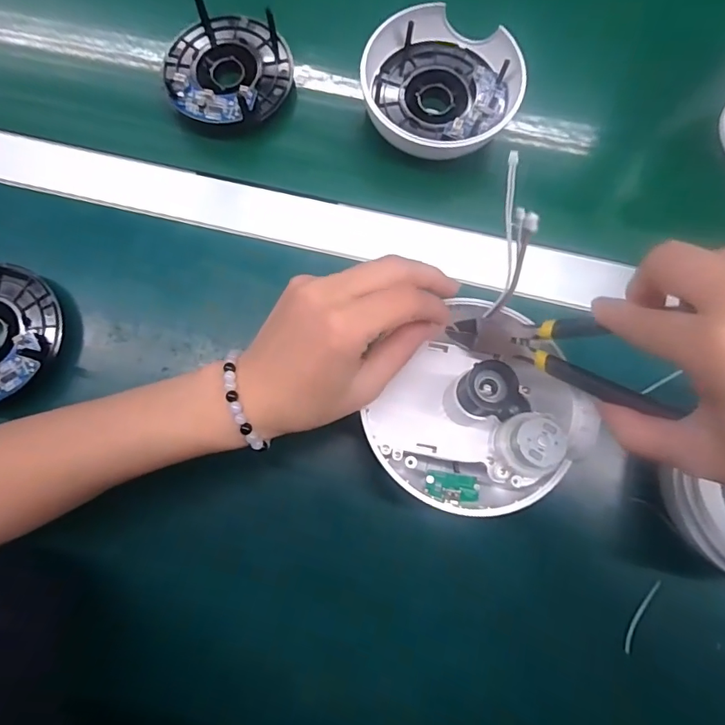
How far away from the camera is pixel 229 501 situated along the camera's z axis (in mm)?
331

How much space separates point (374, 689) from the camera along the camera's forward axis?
34.4 centimetres

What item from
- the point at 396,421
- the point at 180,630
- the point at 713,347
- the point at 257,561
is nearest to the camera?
the point at 713,347

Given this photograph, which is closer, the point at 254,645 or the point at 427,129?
the point at 254,645

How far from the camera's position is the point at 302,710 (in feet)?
1.086

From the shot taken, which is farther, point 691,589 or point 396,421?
point 691,589

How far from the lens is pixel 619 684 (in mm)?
317

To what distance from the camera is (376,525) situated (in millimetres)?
372

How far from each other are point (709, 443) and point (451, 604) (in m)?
0.240

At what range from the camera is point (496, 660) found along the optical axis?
0.343 meters

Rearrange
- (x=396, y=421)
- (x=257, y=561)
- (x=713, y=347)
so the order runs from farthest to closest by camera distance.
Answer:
(x=257, y=561)
(x=396, y=421)
(x=713, y=347)

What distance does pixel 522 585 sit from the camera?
0.352 meters

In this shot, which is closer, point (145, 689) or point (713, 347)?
point (713, 347)

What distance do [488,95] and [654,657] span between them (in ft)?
1.322

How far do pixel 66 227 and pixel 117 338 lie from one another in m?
0.105

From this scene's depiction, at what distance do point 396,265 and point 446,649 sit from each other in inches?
11.24

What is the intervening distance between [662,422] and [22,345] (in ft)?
1.211

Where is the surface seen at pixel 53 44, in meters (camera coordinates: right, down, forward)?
(-0.264, -0.272, 0.377)

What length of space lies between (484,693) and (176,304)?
35.3cm

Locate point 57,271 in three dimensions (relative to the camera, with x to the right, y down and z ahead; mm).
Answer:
(-236, -71, 345)

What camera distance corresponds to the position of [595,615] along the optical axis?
1.090 ft

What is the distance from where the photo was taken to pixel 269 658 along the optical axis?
0.334 meters

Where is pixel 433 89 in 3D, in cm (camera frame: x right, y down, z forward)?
(5.4, -22.0, 37.7)
